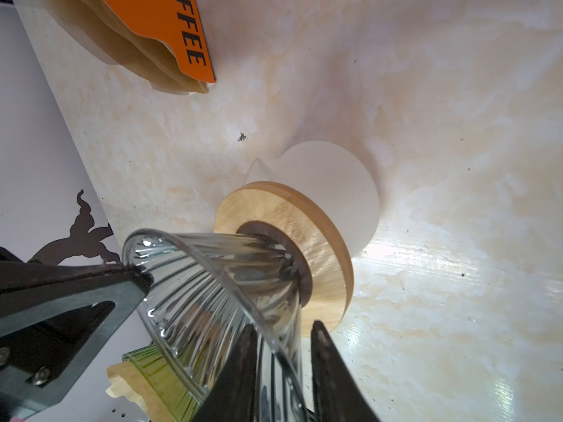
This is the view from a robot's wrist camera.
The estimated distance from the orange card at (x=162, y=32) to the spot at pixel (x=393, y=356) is 357 millimeters.
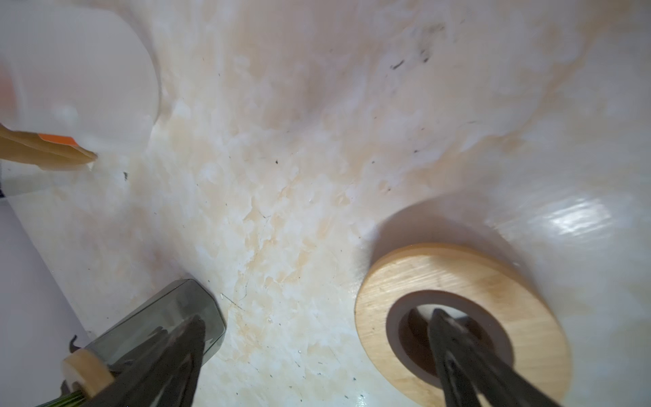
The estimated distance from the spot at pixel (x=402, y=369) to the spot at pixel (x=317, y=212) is 110 millimeters.
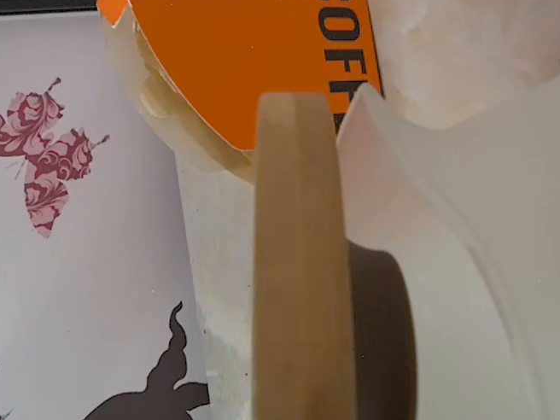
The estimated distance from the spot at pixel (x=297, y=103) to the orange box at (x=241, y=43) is 154 millimeters.
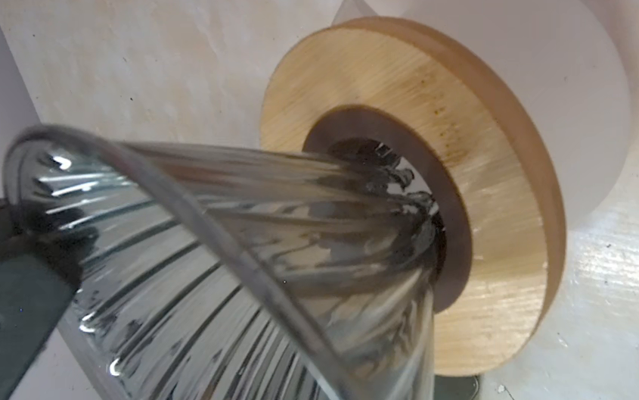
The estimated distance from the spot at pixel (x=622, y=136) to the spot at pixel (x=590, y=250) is 54 millimeters.
